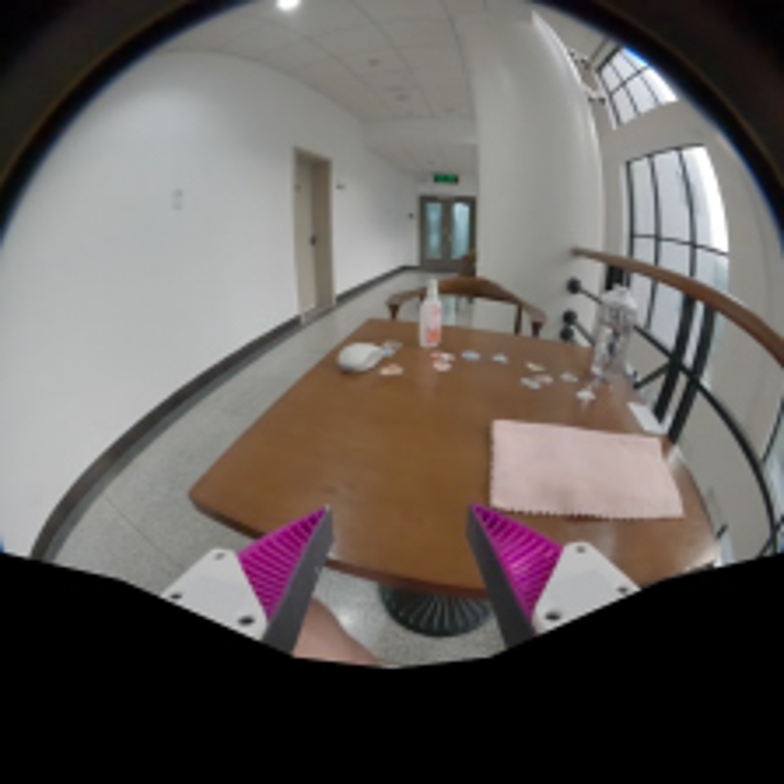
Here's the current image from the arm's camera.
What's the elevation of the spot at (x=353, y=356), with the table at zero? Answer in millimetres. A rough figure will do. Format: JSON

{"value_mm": 31}

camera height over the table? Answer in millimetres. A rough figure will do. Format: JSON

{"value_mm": 255}

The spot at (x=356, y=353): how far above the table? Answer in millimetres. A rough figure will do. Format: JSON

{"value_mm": 35}

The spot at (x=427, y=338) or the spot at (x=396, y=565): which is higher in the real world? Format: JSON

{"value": "spot at (x=427, y=338)"}

